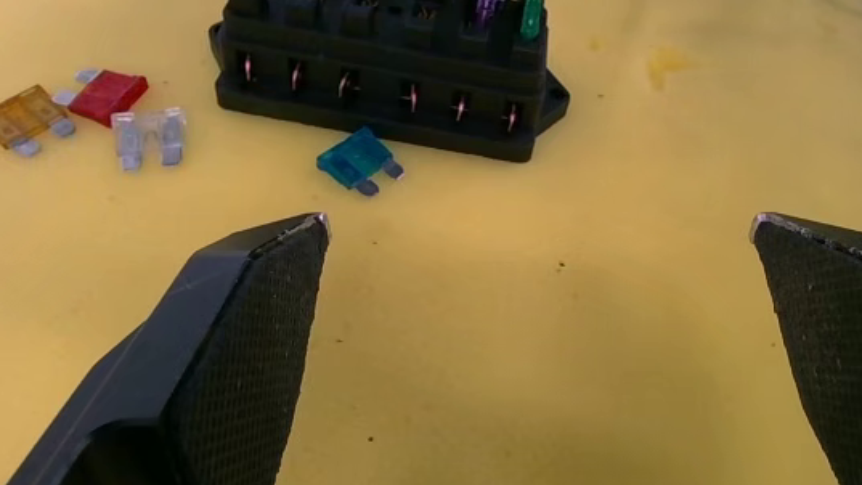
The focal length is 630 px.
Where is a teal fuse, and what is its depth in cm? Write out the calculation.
Pixel: (360, 156)
Edge pixels: (340, 141), (377, 190)
Span in pixels = sqrt((377 - 340)**2 + (190 - 141)**2) = 61 px
Physical span ~ 1.8 cm
Depth = focal length * physical span / span in pixels = 630 * 1.8 / 61 = 18.6 cm
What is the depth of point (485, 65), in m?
0.174
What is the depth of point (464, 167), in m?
0.185
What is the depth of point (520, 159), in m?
0.187
